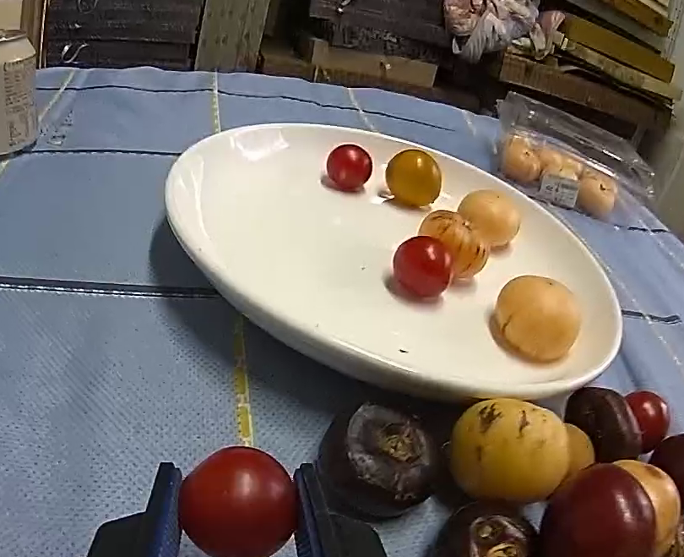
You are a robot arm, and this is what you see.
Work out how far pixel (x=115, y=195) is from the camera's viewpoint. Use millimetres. 294mm
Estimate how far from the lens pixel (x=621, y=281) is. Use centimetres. 39.1cm
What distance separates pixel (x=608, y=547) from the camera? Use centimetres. 12.3cm
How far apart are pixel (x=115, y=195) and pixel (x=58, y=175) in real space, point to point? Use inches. 2.1in
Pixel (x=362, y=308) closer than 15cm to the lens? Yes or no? no
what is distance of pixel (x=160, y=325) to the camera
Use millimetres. 213mm
